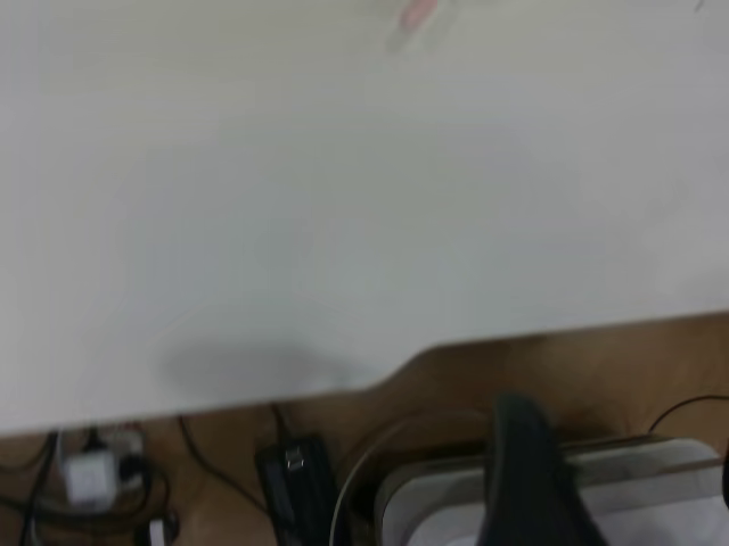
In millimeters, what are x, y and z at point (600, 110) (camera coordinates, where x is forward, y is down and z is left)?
(526, -128, -171)

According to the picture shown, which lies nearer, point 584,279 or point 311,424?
point 584,279

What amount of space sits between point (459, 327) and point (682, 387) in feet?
2.351

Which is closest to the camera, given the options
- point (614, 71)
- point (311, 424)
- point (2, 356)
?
point (2, 356)

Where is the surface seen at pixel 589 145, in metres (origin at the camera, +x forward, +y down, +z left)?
(0.523, -0.102, -0.162)

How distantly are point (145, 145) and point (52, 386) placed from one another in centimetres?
17.4

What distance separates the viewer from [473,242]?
508 mm

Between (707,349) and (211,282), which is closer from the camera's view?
(211,282)

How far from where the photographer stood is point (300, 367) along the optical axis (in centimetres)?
48.7

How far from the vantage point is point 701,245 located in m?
0.528

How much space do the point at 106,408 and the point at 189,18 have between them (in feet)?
0.907

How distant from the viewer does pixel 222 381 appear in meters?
0.481

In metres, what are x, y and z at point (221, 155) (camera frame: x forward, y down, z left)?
(0.491, -0.089, 0.106)

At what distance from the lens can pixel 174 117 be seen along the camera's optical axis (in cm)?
48.9

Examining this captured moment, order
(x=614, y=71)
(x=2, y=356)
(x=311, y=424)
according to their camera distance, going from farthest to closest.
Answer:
(x=311, y=424) → (x=614, y=71) → (x=2, y=356)

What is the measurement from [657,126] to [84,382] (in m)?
0.451

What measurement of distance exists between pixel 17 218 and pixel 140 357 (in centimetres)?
12.4

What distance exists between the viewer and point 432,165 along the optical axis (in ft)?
1.667

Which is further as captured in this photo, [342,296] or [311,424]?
[311,424]

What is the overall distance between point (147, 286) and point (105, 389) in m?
0.074

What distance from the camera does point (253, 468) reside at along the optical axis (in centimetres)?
91.0

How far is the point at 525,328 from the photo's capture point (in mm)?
508

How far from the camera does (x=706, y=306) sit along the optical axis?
525mm
